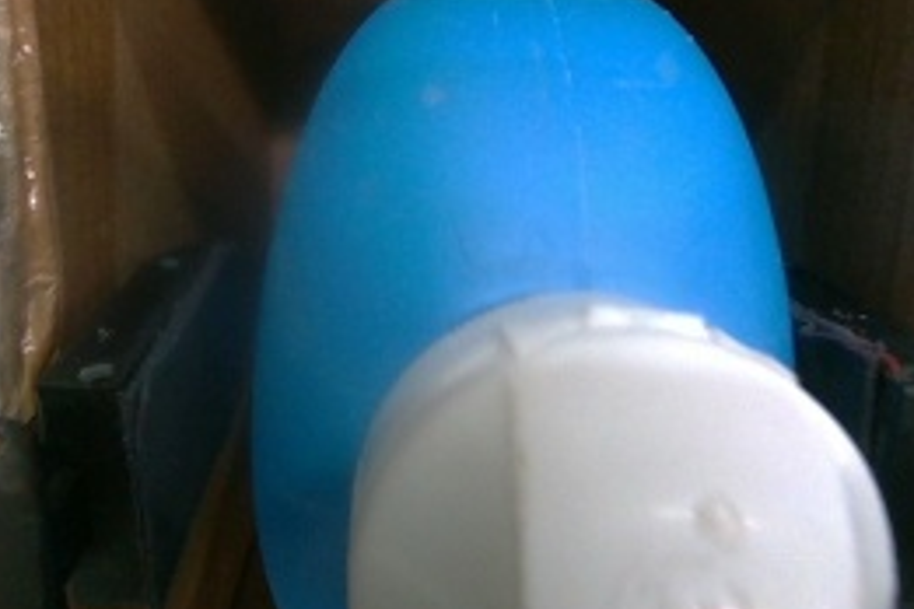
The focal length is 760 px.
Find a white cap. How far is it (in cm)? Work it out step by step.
Pixel: (618, 509)
Opposite edges: (358, 477), (870, 477)
Apparent size = 870 - 358 = 512 px
True size ~ 3.9 cm
Distance = focal length * true size / apparent size = 760 * 3.9 / 512 = 5.8 cm
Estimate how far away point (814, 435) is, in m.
0.057
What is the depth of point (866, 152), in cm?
8.9
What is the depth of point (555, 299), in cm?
6.5
